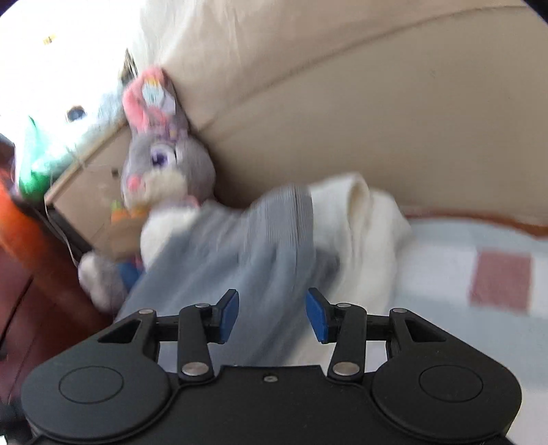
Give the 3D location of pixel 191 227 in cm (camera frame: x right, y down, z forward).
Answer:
(-9.5, -1.3, 30.7)

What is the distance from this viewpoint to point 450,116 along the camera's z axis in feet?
0.595

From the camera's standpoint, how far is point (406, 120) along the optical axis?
222mm

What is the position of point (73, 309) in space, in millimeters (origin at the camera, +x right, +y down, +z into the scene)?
(-330, 121, 325)

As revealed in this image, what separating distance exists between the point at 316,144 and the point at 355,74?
0.130 metres

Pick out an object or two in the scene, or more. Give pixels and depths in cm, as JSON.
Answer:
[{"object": "rabbit", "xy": [164, 164], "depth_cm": 46.3}, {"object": "bed cover", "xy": [462, 260], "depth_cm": 19.2}]

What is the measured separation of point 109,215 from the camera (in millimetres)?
545

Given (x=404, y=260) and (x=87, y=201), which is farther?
(x=87, y=201)

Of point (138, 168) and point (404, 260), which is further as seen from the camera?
point (138, 168)

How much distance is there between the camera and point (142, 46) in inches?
17.27

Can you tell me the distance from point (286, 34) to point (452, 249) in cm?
30.2

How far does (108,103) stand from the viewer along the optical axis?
0.532 m

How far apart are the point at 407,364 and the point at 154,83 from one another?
60.1 cm

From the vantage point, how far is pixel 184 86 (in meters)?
0.432

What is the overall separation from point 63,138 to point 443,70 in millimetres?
770

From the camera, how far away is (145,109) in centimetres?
49.4

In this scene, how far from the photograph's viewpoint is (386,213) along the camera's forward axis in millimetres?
257

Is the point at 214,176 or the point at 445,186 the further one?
the point at 214,176
